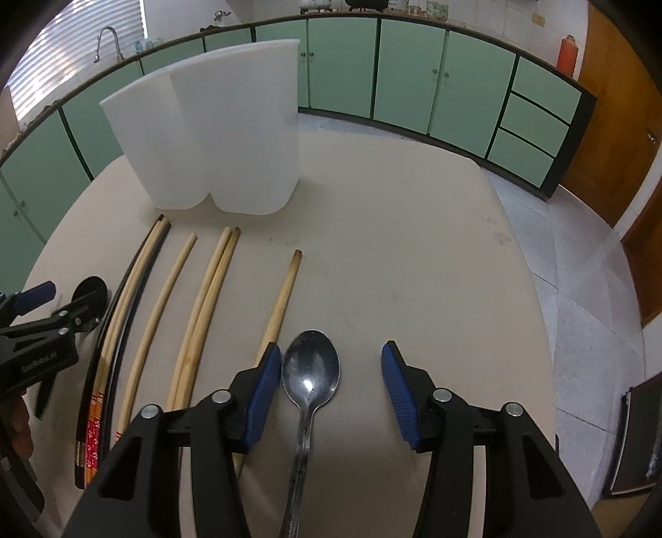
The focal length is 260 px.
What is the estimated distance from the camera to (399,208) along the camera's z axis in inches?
7.32

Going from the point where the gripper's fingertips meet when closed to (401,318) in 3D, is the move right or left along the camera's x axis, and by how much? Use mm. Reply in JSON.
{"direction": "right", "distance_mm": 38}

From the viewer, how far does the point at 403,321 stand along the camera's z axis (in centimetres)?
13.5

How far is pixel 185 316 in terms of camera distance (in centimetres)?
13.6

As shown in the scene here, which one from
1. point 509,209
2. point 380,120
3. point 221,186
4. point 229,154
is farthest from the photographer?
point 380,120

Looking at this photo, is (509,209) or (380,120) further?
(380,120)

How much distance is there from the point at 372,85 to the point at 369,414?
1.619m

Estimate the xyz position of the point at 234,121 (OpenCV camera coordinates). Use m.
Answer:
(-0.053, -0.089, 0.113)

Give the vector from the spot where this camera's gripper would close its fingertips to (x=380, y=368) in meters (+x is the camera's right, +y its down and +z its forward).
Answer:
(0.024, 0.007, -0.008)

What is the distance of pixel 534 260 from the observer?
819 mm

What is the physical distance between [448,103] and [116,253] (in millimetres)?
1506

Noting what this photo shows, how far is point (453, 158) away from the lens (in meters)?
0.240

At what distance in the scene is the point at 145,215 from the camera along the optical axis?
0.191 metres

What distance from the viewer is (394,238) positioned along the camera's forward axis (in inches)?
6.61

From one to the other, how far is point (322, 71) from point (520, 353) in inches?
69.45

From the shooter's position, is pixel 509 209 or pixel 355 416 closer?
pixel 355 416

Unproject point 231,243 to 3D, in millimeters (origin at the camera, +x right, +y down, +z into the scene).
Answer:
(-68, -26, 164)

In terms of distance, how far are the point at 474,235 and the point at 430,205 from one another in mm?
43

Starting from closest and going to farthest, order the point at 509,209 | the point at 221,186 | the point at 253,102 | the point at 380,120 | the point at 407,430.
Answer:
the point at 407,430 → the point at 253,102 → the point at 221,186 → the point at 509,209 → the point at 380,120

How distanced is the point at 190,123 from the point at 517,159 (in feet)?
5.071

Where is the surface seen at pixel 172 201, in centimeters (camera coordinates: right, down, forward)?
(-13.6, -6.9, 17.9)

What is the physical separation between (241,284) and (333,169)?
0.138 metres

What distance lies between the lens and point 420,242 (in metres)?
0.167

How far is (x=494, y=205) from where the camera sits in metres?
0.195

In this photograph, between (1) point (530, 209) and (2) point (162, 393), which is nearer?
(2) point (162, 393)

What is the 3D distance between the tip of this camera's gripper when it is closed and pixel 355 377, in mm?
19

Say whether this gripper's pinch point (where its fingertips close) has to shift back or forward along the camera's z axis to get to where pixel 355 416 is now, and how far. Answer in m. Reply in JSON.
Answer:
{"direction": "back", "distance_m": 0.021}
